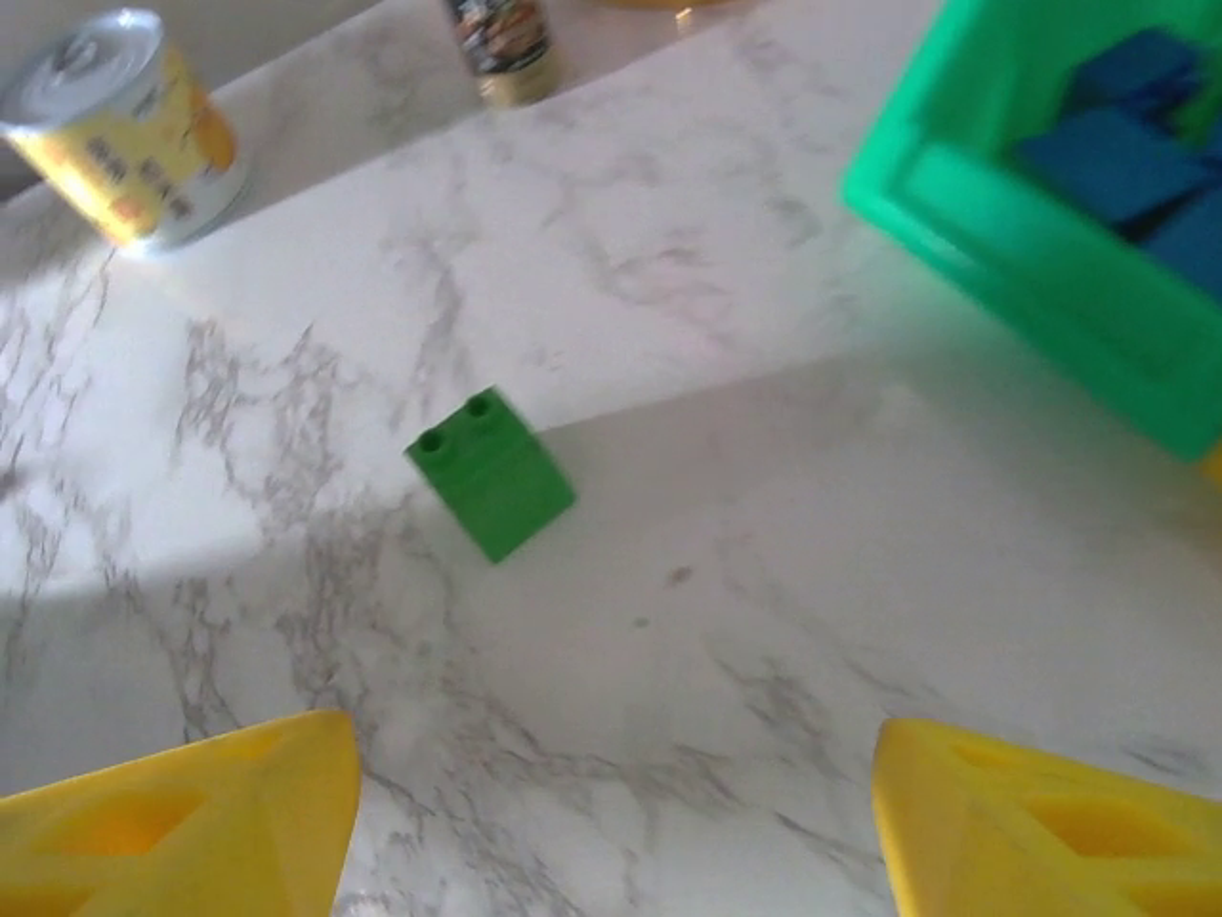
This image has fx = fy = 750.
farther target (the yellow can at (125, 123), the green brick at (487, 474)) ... the yellow can
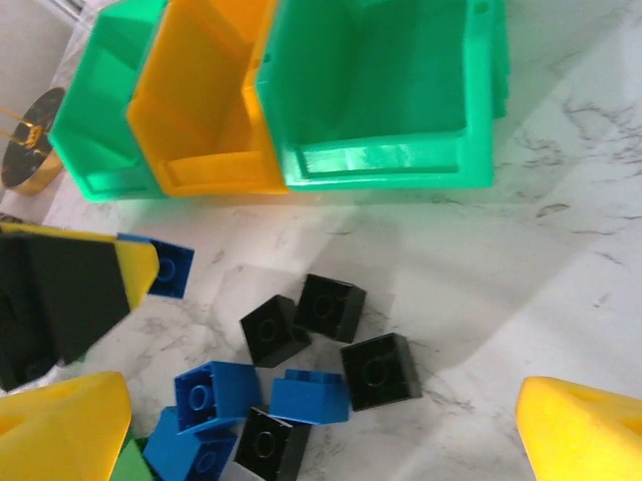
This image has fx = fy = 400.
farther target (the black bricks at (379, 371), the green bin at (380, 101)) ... the green bin
